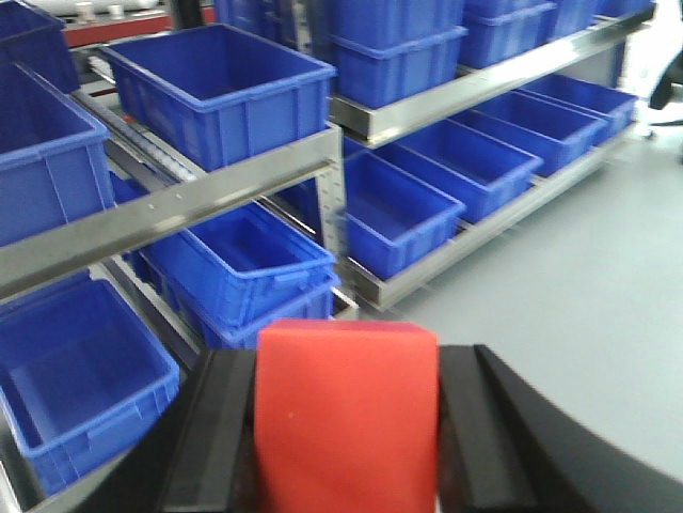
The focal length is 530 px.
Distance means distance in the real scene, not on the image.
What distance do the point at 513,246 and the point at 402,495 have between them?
2.07 meters

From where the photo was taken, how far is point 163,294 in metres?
1.49

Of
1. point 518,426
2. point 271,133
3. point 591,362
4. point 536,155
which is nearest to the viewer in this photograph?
point 518,426

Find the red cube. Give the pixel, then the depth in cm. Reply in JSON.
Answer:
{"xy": [348, 428], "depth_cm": 9.5}

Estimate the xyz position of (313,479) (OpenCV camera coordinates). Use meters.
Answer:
(-0.005, 0.043, 0.095)

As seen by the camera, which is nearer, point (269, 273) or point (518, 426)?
point (518, 426)

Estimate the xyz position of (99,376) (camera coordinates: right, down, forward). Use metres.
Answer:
(-0.595, 0.344, 1.317)

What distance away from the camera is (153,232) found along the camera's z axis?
1.03 metres

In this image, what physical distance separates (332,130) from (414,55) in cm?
31.1

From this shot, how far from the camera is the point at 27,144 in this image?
1.32 metres

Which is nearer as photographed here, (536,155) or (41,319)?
(41,319)

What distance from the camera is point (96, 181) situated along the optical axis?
930mm

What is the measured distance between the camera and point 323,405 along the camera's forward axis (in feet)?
0.31

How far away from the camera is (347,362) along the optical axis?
0.314 feet

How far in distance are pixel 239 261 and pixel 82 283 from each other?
420mm

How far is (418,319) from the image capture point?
5.712ft

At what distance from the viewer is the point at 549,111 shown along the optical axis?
2.22m

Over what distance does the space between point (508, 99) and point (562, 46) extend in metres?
0.54
